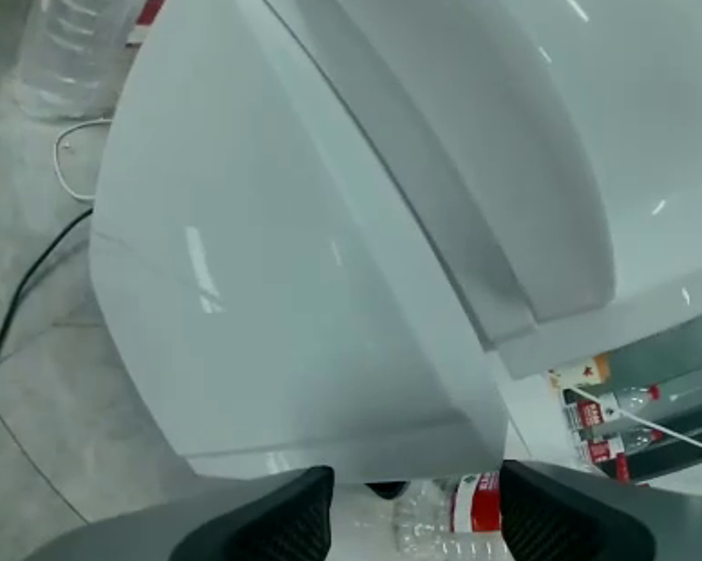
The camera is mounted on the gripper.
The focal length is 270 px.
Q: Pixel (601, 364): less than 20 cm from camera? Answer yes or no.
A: No.
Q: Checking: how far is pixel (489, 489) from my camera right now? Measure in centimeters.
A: 37 cm.
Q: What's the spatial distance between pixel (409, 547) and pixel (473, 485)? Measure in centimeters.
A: 21 cm.
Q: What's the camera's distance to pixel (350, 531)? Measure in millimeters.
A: 366 mm.
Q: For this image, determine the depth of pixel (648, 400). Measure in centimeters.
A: 34 cm.
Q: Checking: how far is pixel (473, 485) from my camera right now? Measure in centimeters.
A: 40 cm.
